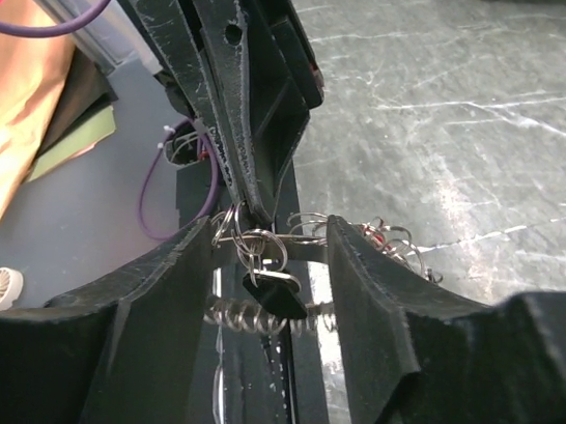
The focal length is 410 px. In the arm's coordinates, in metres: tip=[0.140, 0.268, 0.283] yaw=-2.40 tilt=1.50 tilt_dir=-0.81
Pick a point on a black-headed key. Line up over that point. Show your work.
Black-headed key: pixel (276, 291)
Going straight down, the gripper lands at: (290, 251)
Error right in the picture ~ -0.010 m
Error up in the picture ~ -0.012 m
Picture right, in the arm's axes = (cos(yaw), sin(yaw)) = (cos(-2.40), sin(-2.40)) = (-0.737, -0.675)
Picture up, in the arm's axes = (-sin(yaw), cos(yaw)) = (0.675, -0.737)
Move = error right * picture right + error up * picture up = -0.010 * (-0.737, -0.675) + (-0.012) * (0.675, -0.737) = (-0.001, 0.016) m
New position = tip + move = (0.140, 0.268) + (-0.001, 0.016) = (0.139, 0.284) m
Distance to move = sqrt((-0.001)**2 + 0.016**2) = 0.016 m
Lined up before the move (within 0.02 m)? 0.016 < 0.02, so yes
